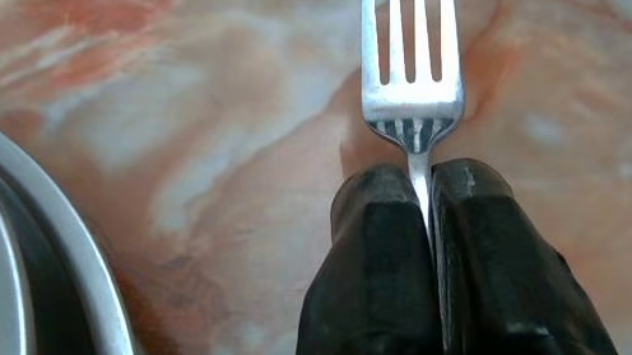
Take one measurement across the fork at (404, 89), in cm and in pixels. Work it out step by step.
Physical span ~ 2.6 cm
Edges: (362, 89), (463, 89)
Span in pixels = 463 - 362 = 101 px
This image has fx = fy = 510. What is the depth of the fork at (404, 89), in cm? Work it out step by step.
Depth = focal length * physical span / span in pixels = 510 * 2.6 / 101 = 13.1 cm
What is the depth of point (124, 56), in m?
0.159
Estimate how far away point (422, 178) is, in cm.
12.3
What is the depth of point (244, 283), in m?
0.118
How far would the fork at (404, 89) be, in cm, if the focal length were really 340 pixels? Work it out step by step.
Depth = focal length * physical span / span in pixels = 340 * 2.6 / 101 = 8.8 cm
